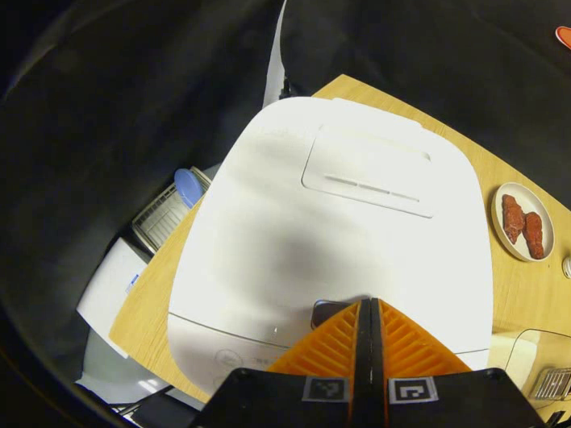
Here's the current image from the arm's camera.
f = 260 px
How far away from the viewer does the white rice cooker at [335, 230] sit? 184 mm.
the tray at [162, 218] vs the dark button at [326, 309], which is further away The tray.
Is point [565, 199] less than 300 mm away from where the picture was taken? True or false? False.
